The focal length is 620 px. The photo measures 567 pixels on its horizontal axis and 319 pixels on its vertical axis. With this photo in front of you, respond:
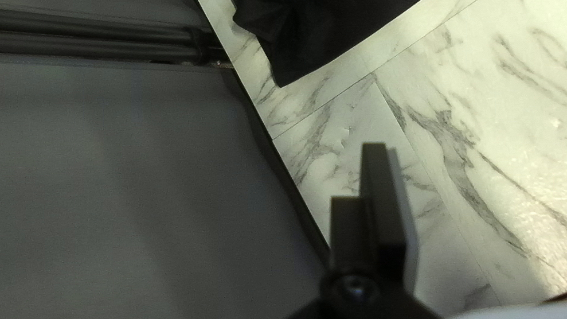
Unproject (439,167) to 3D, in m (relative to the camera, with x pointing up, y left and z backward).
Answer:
(-0.009, -0.172, -0.677)

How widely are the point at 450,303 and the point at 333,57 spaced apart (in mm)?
310

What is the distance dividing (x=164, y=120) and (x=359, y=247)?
0.595 metres

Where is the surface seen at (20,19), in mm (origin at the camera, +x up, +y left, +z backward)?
(131, 246, -595)

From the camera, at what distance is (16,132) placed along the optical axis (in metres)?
0.537

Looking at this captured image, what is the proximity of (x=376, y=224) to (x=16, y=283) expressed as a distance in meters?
0.422

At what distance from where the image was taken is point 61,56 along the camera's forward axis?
0.625 meters

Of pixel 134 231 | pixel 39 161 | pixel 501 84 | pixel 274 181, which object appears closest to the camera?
pixel 39 161

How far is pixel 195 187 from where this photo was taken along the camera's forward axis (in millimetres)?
671

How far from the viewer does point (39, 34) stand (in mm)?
610

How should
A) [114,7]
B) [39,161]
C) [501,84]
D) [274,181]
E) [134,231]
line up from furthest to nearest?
[274,181], [114,7], [501,84], [134,231], [39,161]

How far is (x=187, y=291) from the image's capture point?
58.8cm

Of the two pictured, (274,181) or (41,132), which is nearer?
(41,132)

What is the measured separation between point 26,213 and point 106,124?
0.143 meters

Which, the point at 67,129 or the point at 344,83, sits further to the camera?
the point at 344,83

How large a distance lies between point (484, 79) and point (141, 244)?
38.4cm

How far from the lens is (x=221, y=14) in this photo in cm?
80.4

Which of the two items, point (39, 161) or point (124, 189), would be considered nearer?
point (39, 161)

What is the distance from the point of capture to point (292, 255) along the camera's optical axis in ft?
2.433

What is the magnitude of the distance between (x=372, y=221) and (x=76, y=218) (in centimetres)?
46.6

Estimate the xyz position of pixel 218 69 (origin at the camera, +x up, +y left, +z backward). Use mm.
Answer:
(117, 84, -820)

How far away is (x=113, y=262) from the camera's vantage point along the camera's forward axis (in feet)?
1.780

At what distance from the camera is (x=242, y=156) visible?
2.521 ft
